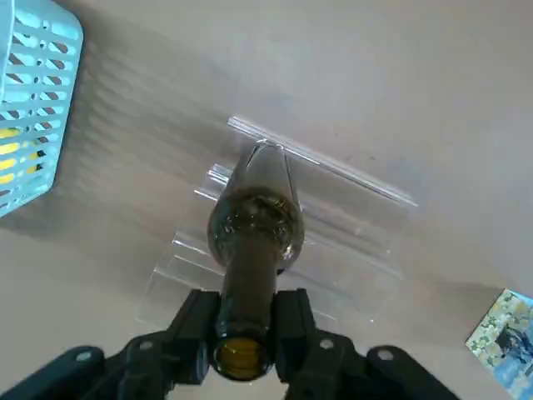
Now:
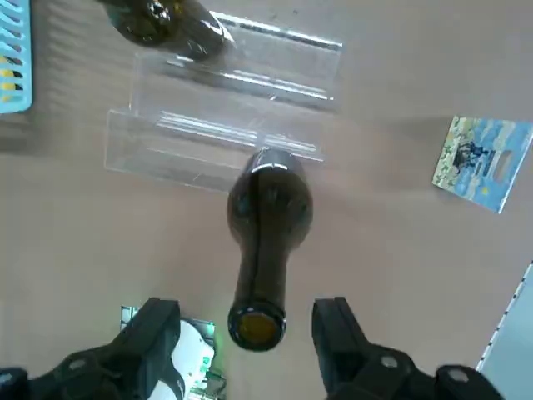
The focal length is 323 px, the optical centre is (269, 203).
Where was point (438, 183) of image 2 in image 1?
[474, 350]
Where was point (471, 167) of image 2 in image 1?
[520, 363]
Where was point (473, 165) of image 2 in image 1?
[523, 362]
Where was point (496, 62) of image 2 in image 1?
out of view
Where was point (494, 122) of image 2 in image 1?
out of view
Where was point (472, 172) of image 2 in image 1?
[521, 369]
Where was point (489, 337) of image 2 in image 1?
out of view
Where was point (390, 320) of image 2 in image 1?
out of view
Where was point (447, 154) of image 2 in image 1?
[490, 325]
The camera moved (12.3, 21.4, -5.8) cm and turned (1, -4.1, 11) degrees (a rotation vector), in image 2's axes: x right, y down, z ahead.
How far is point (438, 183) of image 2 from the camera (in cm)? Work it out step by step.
In image 1: (474, 350)
Lens distortion: small
Corrected for the turn = (474, 350) rotated by (-1, 4.1, -11) degrees = (537, 318)
Disparity in y = 318 - 183 = 135 px
Pixels from centre = 318 - 203 = 115 px
Depth = (focal length * move down - pixels from centre * move ahead) / disparity = (323 * 21.4 - 115 * (-5.8)) / 135 = (6912.2 - (-667)) / 135 = 7579.2 / 135 = 56.1 cm
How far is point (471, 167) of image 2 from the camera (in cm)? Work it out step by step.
In image 1: (520, 363)
Lens distortion: small
Corrected for the turn = (520, 363) rotated by (-1, 4.1, -11) degrees = (591, 324)
Disparity in y = 324 - 167 = 157 px
Pixels from centre = 324 - 203 = 121 px
Depth = (focal length * move down - pixels from centre * move ahead) / disparity = (323 * 21.4 - 121 * (-5.8)) / 157 = (6912.2 - (-701.8)) / 157 = 7614 / 157 = 48.5 cm
